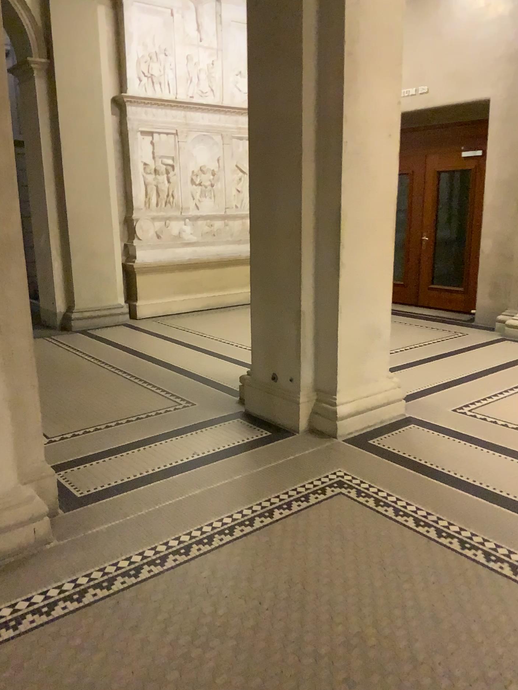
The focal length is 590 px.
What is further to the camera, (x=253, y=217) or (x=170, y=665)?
(x=253, y=217)

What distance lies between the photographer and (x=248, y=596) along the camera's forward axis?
236cm

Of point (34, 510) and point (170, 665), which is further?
point (34, 510)

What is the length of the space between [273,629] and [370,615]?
14.7 inches

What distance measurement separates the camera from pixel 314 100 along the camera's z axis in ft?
12.0

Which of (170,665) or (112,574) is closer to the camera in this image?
(170,665)

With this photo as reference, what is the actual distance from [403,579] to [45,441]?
2464 millimetres

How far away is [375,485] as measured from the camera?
128 inches

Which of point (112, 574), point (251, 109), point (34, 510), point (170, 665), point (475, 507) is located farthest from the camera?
point (251, 109)

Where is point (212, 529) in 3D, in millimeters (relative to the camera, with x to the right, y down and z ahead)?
(-224, 886, 2832)

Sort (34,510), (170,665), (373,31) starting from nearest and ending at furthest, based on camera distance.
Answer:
(170,665)
(34,510)
(373,31)

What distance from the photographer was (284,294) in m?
4.04

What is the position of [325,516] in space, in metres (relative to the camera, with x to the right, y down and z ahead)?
(0.33, 0.85, 2.95)

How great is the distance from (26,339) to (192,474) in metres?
1.23

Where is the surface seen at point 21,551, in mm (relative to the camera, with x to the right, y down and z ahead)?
(-1067, 929, 2653)

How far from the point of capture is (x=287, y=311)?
405 cm

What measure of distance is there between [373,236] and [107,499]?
2.30m

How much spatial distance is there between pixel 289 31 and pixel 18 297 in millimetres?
2337

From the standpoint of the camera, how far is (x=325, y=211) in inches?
149

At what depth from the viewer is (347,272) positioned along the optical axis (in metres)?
3.88

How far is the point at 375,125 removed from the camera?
3709 millimetres

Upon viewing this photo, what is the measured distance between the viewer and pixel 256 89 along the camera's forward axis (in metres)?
3.78

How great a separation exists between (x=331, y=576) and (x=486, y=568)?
663 millimetres
